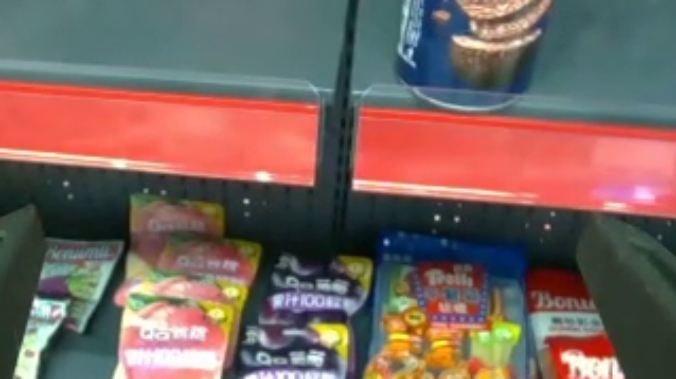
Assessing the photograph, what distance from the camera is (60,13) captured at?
0.397 meters

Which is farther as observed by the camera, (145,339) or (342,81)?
(145,339)

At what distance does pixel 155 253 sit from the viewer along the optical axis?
0.742 meters

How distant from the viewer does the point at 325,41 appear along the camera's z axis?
38.5cm

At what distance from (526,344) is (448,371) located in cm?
8.7

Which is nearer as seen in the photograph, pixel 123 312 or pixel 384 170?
pixel 384 170

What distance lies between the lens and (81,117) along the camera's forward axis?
1.146 ft

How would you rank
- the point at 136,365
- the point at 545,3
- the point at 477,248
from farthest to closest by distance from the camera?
the point at 477,248
the point at 136,365
the point at 545,3

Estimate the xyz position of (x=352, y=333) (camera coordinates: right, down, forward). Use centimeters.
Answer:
(1.3, 14.7, 70.7)

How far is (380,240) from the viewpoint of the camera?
772mm

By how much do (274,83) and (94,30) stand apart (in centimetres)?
11.3

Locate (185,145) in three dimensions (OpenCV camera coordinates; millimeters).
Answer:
(-77, -21, 349)

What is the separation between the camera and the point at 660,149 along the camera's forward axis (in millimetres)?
343

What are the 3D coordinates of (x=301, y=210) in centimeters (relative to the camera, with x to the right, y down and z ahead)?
(-4.2, 2.5, 77.3)

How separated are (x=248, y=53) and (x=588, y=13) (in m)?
0.193

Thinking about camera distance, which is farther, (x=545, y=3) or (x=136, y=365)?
(x=136, y=365)

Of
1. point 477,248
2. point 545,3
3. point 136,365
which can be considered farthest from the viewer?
point 477,248

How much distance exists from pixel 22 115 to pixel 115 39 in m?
0.064

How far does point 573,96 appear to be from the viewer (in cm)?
35.3

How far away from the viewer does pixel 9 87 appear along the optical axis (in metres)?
0.352

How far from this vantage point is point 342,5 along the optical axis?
16.45 inches

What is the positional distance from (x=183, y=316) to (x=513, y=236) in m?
0.368

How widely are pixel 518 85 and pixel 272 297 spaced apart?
43.9cm
